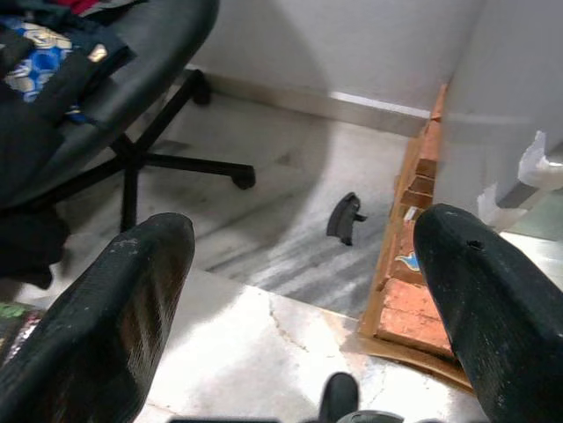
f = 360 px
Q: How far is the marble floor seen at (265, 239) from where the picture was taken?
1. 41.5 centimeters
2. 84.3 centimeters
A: 2.
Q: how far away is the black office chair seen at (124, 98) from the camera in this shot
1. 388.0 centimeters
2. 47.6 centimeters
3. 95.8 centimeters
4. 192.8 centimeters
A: 2.
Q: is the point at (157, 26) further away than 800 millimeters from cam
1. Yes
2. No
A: 2.
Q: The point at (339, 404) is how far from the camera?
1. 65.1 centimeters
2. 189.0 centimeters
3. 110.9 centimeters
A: 1.
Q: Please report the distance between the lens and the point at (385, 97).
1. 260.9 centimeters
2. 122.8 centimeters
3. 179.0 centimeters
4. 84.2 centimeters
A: 4.
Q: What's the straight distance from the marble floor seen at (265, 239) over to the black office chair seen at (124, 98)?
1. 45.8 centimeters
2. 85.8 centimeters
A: 1.
